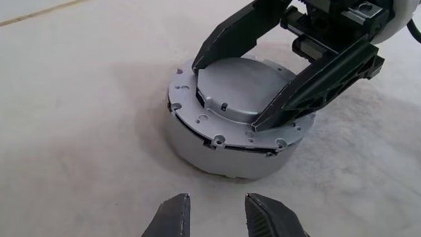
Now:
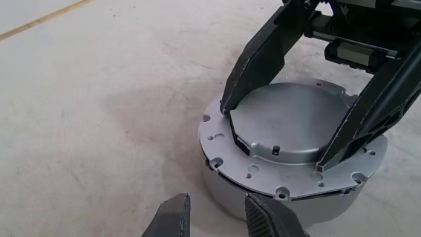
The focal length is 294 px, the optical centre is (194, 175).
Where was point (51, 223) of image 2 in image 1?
[36, 205]
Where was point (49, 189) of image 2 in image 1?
[37, 173]
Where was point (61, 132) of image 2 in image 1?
[54, 121]
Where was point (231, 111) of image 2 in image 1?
moved
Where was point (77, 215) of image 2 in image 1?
[62, 200]
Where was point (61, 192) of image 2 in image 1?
[48, 177]
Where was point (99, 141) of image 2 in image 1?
[90, 132]
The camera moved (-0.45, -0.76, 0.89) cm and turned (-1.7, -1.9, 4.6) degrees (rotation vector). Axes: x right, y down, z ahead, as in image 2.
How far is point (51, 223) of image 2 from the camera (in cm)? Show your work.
In image 1: (36, 205)
Lens distortion: small
Corrected for the turn = (36, 205) rotated by (1.7, 1.9, -4.6) degrees = (51, 208)
Parallax in y = 208 - 223 = -15 px
Pixels from centre = 208 - 175 = 33 px
Depth = (focal length · move down - pixels from centre · move ahead) / parallax = (294 · (-0.76) - 33 · 0.89) / (-15) = (-223.44 - 29.37) / (-15) = -252.81 / (-15) = 16.9 cm
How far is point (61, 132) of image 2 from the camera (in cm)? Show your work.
In image 1: (54, 121)
Lens distortion: small
Corrected for the turn = (54, 121) rotated by (1.7, 1.9, -4.6) degrees = (61, 124)
Parallax in y = 124 - 132 = -8 px, too small to triangulate
Estimated depth ≈ 21.4 cm
